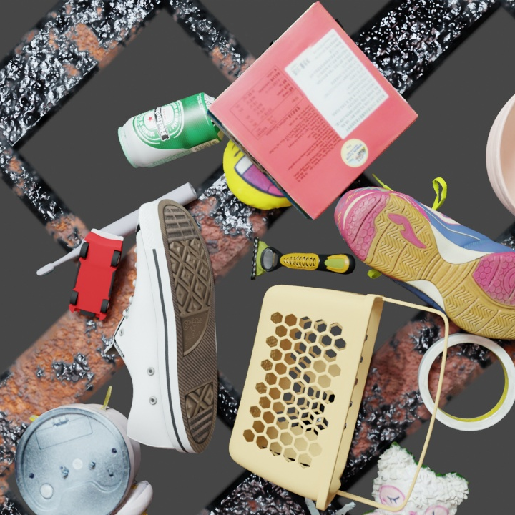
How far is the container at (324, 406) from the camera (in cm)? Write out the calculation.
Endpoints: (374, 294), (321, 511)
True size ~ 20.4 cm
Size in pixels = sqrt((374 - 321)**2 + (511 - 294)**2) = 223 px
Focal length ~ 660 px
Depth = focal length * true size / size in pixels = 660 * 20.4 / 223 = 60.4 cm
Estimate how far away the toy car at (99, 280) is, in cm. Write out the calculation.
Endpoints: (105, 232), (84, 314)
True size ~ 8.7 cm
Size in pixels = sqrt((105 - 84)**2 + (314 - 232)**2) = 85 px
Depth = focal length * true size / size in pixels = 660 * 8.7 / 85 = 67.6 cm
